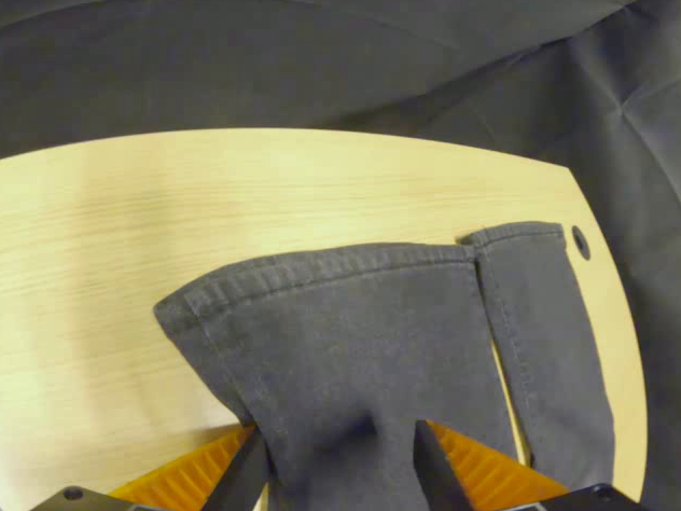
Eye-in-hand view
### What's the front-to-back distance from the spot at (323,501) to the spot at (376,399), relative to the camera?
0.040 m.

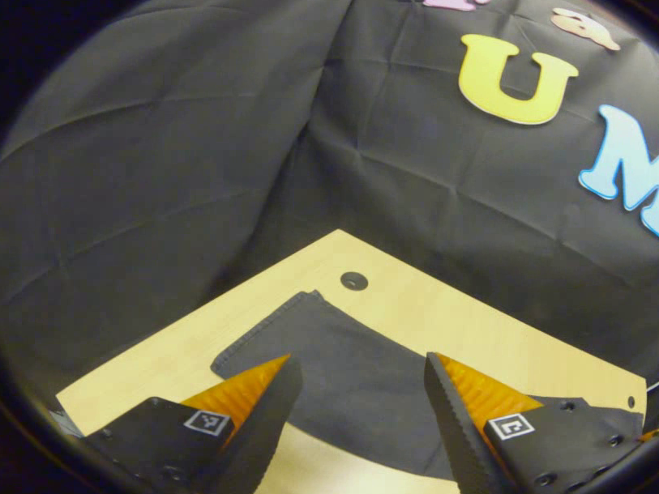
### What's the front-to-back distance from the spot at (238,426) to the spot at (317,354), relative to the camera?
0.277 m.

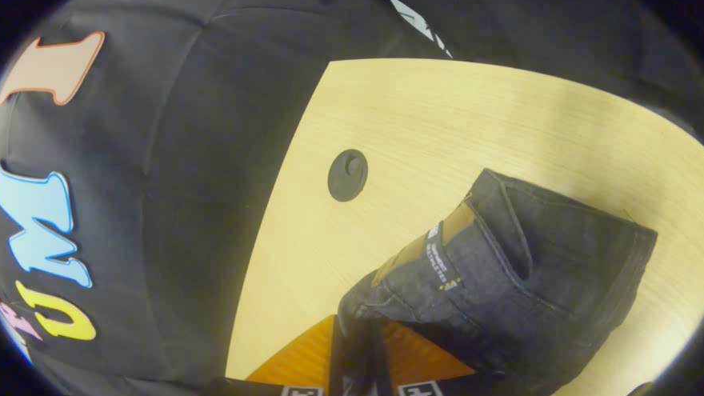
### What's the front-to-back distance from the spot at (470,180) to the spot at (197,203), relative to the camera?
0.265 m.

